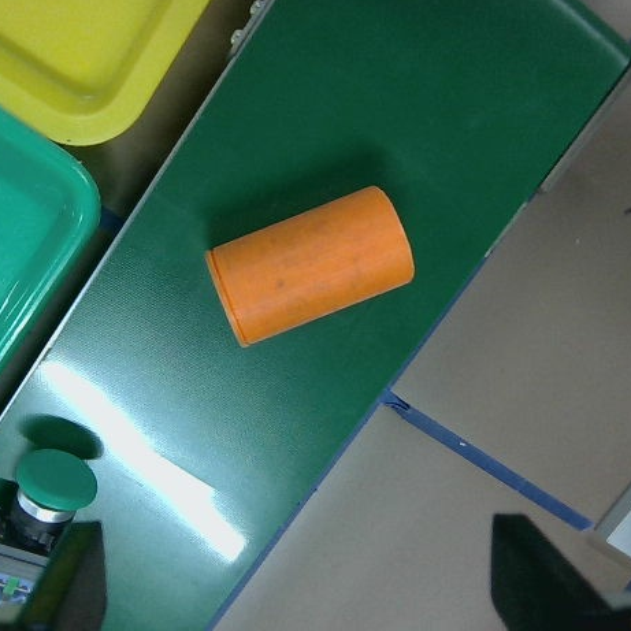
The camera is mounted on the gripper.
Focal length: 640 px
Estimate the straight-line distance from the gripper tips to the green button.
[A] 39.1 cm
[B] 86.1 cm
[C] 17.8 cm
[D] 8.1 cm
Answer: C
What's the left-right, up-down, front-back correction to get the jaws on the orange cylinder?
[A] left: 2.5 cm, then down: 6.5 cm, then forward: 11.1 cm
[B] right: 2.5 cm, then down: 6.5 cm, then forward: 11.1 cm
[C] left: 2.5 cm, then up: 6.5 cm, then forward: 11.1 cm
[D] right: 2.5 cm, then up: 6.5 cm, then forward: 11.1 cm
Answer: D
